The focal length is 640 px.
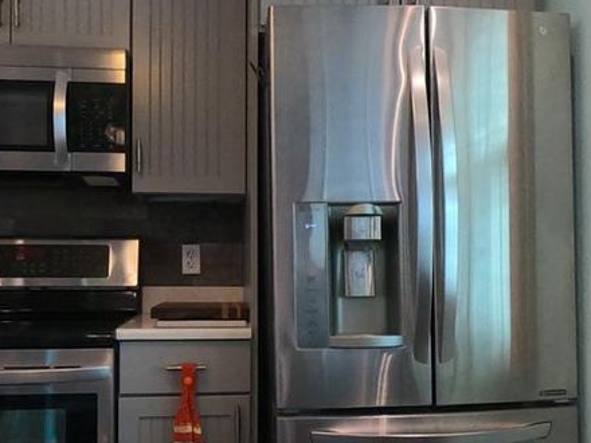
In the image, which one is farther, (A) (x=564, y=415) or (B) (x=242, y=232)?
(B) (x=242, y=232)

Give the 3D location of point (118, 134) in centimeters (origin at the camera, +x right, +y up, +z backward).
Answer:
(-59, 28, -212)

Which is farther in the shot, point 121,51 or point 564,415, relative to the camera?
point 121,51

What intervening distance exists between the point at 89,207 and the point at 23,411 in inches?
34.5

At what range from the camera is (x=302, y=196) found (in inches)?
66.2

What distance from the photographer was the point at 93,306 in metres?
2.31

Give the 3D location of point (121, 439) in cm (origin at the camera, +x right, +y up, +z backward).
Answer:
(-52, -65, -184)

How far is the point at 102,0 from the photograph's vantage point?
2212 millimetres

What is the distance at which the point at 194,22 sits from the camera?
2250 mm

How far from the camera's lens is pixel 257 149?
80.1 inches

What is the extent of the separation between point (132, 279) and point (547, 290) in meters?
1.42

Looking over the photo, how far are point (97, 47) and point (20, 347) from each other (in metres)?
1.04

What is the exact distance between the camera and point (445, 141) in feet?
5.60

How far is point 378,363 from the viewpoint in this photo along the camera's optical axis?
167 cm

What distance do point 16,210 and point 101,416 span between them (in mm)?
972

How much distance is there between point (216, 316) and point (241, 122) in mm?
693

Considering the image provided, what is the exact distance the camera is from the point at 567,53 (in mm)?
1829

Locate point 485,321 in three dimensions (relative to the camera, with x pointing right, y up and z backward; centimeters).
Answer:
(51, -27, -172)

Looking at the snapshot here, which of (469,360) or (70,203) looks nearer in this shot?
(469,360)

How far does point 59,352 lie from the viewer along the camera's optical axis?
70.6 inches

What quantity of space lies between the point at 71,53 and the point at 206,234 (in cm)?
80
